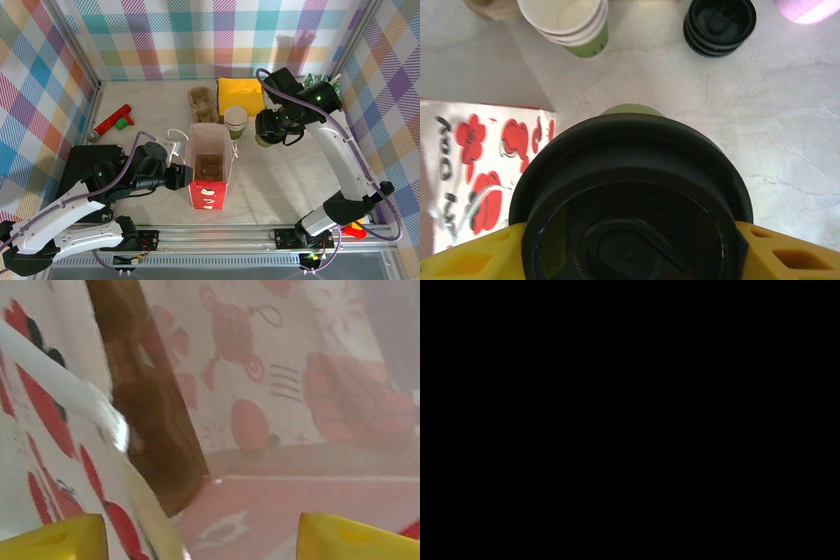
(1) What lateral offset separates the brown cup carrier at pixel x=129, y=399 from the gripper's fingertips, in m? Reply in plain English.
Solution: Compared with the fingertips, the brown cup carrier at pixel x=129, y=399 sits off to the side by 0.049 metres left.
